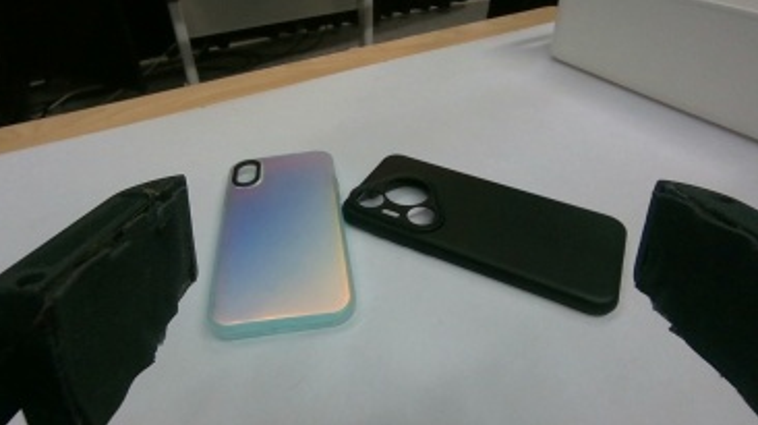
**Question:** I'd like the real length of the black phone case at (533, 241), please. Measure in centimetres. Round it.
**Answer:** approximately 16 cm

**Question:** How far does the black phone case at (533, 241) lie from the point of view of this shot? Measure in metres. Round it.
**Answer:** approximately 0.26 m

